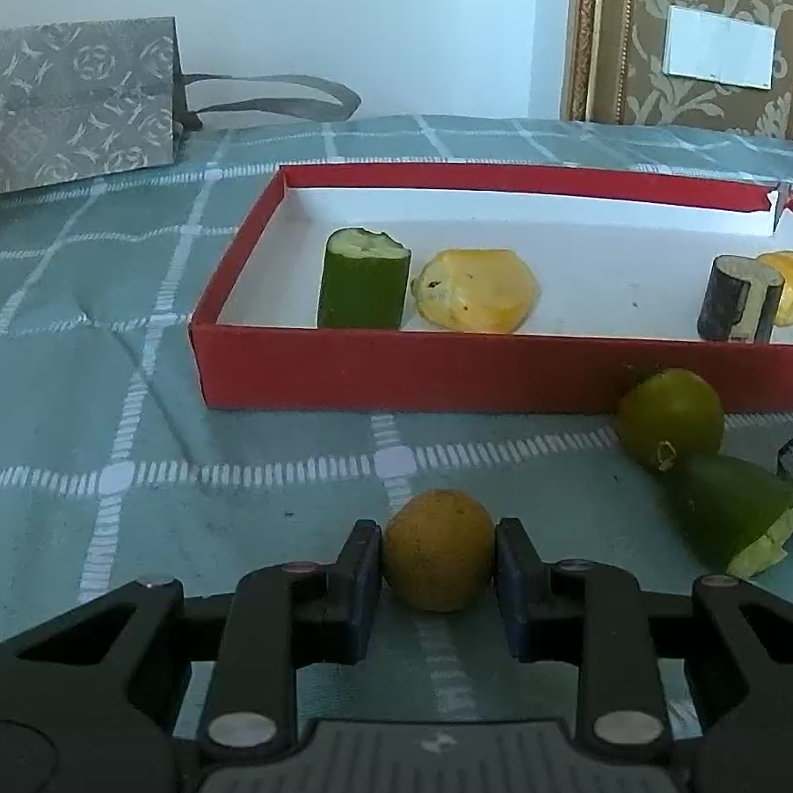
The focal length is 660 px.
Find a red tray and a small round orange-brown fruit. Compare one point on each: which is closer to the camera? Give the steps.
Red tray: at (567, 374), depth ≈ 22.0 cm
Small round orange-brown fruit: at (440, 550), depth ≈ 13.8 cm
Comparison: 13.8 < 22.0
Answer: small round orange-brown fruit
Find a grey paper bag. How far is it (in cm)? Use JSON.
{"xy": [31, 111], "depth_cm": 39.8}
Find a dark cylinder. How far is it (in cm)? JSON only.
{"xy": [743, 300], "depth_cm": 25.8}
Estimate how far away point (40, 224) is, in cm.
37.8
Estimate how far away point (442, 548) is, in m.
0.138
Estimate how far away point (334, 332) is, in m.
0.208
